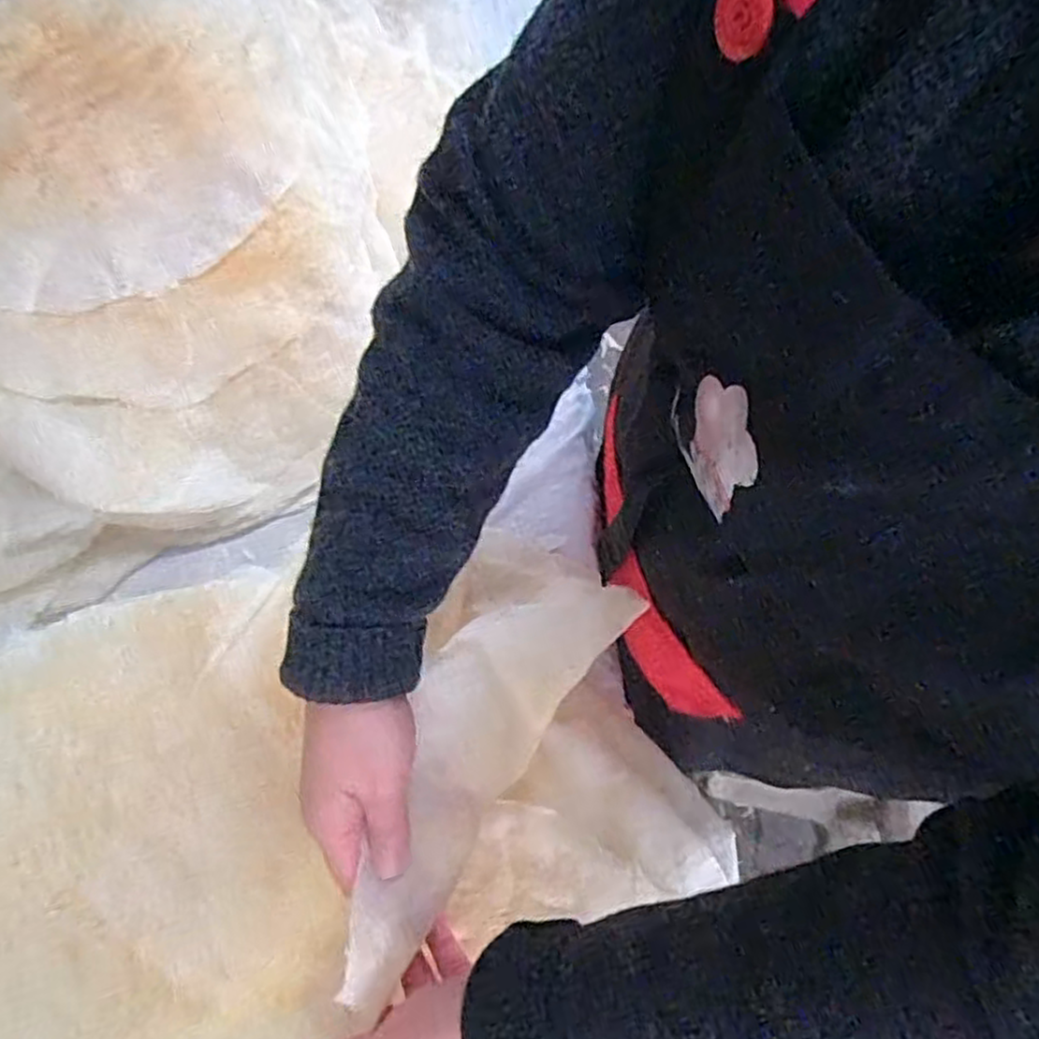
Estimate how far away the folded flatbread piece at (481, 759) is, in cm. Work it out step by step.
Opposite edges: (609, 586), (336, 1003)
True size ~ 26.5 cm
Apparent size = sqrt((609 - 336)**2 + (1003 - 586)**2) = 498 px
Focal length ~ 740 px
Distance from the camera = focal length * true size / apparent size = 740 * 26.5 / 498 = 39.4 cm
